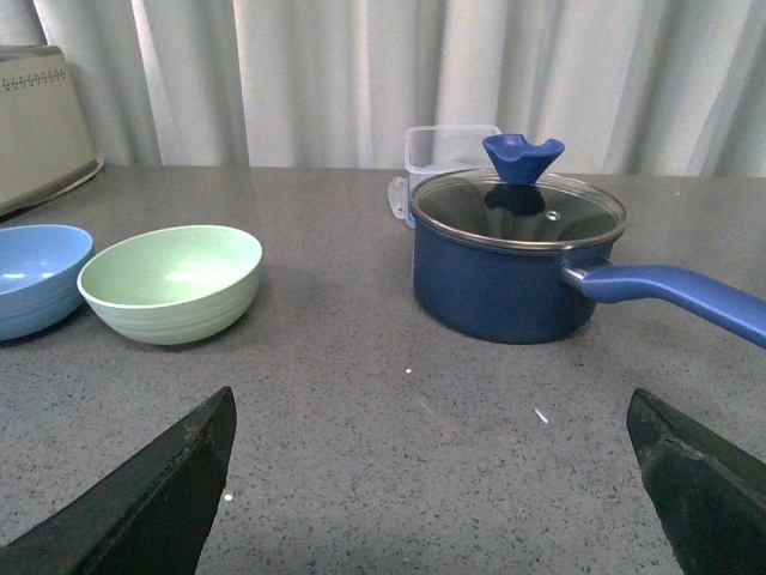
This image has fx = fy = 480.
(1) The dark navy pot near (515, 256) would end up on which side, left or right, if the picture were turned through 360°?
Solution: Right.
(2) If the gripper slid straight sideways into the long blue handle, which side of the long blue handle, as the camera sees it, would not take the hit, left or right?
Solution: Right.
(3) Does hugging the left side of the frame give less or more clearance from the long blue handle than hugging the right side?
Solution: More.
